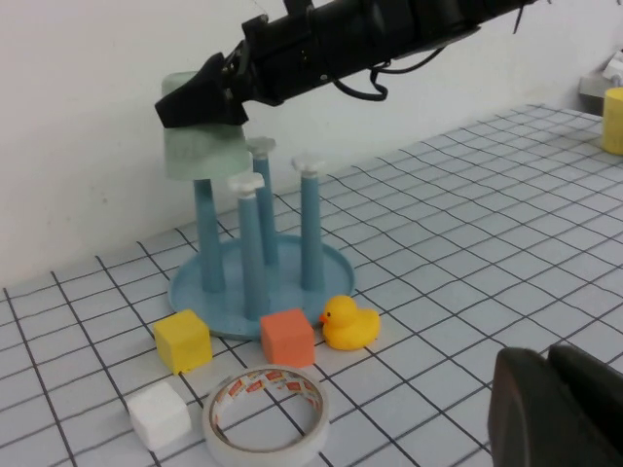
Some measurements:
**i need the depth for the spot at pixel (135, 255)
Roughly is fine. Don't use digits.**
twenty-four inches

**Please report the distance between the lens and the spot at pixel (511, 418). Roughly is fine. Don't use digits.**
four inches

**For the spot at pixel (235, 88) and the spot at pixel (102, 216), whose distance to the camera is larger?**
the spot at pixel (102, 216)

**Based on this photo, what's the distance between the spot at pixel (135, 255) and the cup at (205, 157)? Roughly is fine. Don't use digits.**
eight inches

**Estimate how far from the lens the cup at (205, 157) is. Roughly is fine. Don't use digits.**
eighteen inches

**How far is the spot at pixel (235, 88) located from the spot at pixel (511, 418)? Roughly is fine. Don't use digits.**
fourteen inches

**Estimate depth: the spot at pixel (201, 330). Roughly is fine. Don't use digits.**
seventeen inches

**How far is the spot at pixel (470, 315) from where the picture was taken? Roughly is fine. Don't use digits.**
twenty inches

